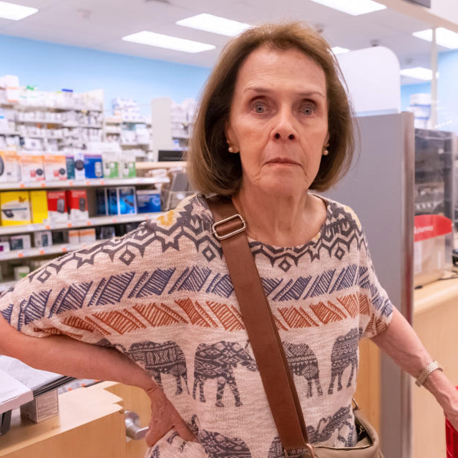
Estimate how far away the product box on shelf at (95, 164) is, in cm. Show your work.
Edge pixels: (93, 154), (93, 178)
True size ≈ 22.7 cm
Size in pixels = 178 − 154 = 24 px
Focal length ≈ 520 px
Distance from the camera = focal length × true size ÷ size in pixels = 520 × 22.7 ÷ 24 = 491.8 cm
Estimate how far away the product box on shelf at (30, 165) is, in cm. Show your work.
Edge pixels: (31, 153), (31, 181)
True size ≈ 24.5 cm
Size in pixels = 181 − 153 = 28 px
Distance from the camera = focal length × true size ÷ size in pixels = 520 × 24.5 ÷ 28 = 455.0 cm
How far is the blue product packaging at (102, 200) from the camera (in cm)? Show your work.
Edge pixels: (101, 188), (103, 215)
True size ≈ 27.0 cm
Size in pixels = √((103 − 101)² + (215 − 188)²) = 27 px
Distance from the camera = focal length × true size ÷ size in pixels = 520 × 27.0 ÷ 27 = 520.0 cm
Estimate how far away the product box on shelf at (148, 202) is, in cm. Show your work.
Edge pixels: (136, 201), (161, 201)
True size ≈ 26.6 cm
Size in pixels = 161 − 136 = 25 px
Distance from the camera = focal length × true size ÷ size in pixels = 520 × 26.6 ÷ 25 = 553.3 cm
